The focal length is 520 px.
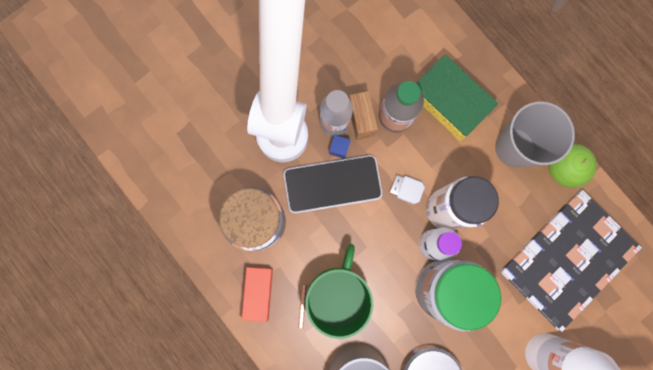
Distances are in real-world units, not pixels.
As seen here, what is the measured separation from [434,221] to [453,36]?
0.977 feet

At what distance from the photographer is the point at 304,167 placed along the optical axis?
78.0 centimetres

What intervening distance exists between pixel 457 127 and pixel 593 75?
1101 mm

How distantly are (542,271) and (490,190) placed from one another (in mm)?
204

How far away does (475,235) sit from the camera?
0.779 meters

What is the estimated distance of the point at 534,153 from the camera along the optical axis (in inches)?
30.95

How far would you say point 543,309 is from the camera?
75.2 centimetres

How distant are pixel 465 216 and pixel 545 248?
8.09 inches

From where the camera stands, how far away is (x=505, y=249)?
2.548ft

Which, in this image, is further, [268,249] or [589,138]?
[589,138]

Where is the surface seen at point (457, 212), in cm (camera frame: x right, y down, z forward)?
(16.1, 3.4, 63.7)

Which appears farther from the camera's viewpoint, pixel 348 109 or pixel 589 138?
pixel 589 138

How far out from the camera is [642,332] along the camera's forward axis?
763 millimetres

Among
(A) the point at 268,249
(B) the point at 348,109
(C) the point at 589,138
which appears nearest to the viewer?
(B) the point at 348,109

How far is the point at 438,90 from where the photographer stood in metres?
0.771

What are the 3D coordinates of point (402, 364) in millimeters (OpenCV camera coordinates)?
(109, 259, 745)

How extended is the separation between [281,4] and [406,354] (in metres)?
0.522

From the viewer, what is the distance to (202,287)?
76.3cm

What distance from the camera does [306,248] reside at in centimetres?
77.2

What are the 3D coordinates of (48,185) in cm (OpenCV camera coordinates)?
(-83.1, 0.0, 155.0)

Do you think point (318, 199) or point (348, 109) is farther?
point (318, 199)

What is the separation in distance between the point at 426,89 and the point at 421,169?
0.120 m

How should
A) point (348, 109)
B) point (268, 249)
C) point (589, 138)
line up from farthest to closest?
1. point (589, 138)
2. point (268, 249)
3. point (348, 109)
